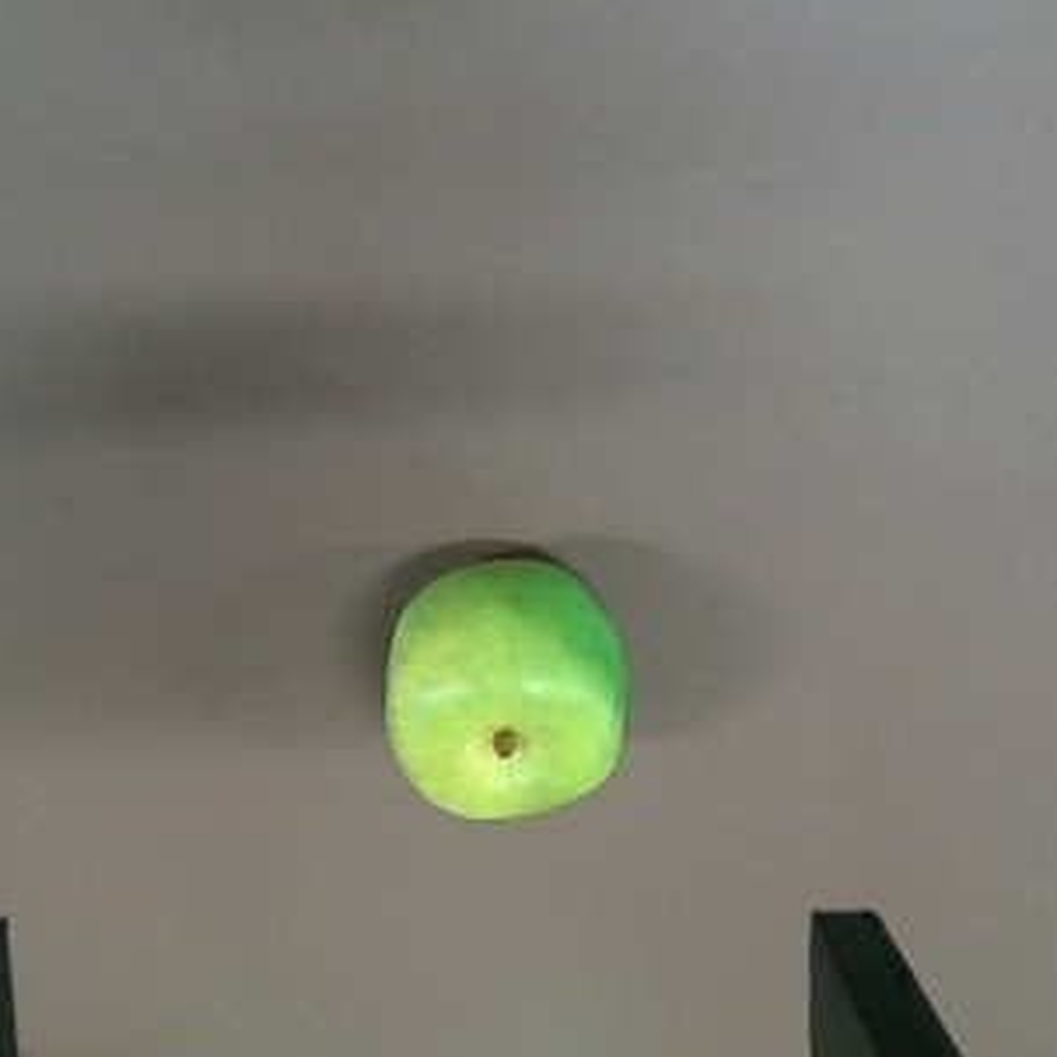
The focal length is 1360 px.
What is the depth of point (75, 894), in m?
0.536
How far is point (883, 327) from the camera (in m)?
0.421
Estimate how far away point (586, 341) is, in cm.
42.8
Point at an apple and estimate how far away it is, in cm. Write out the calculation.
Pixel: (505, 677)
Edge pixels: (505, 558), (505, 817)
Apparent span = 817 − 558 = 259 px
True span ≈ 8.2 cm
Depth = focal length × true span / apparent span = 1360 × 8.2 / 259 = 43.1 cm
